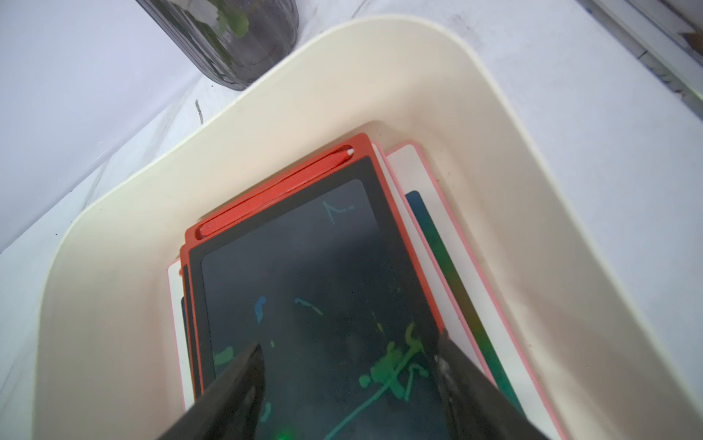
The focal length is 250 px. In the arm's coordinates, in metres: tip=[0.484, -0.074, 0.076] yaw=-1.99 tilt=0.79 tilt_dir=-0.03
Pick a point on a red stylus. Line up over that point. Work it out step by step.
Red stylus: pixel (273, 191)
Going straight down, the gripper lands at: (370, 339)
Offset right in the picture ≈ -0.064 m
Offset up in the picture ≈ 0.080 m
Picture right, in the arm's axes = (cos(yaw), sin(yaw)) = (cos(-1.99), sin(-1.99)) = (-0.407, -0.913)
Picture up, in the arm's axes = (-sin(yaw), cos(yaw)) = (0.913, -0.407)
Move = offset right × picture right + offset up × picture up = -0.064 × (-0.407, -0.913) + 0.080 × (0.913, -0.407) = (0.099, 0.026) m
Target = tip + move = (0.484, -0.074) + (0.099, 0.026) = (0.583, -0.048) m
Length of the move = √(0.099² + 0.026²) = 0.102 m
Already lined up (within 0.02 m)? 0.102 ≥ 0.02, so no
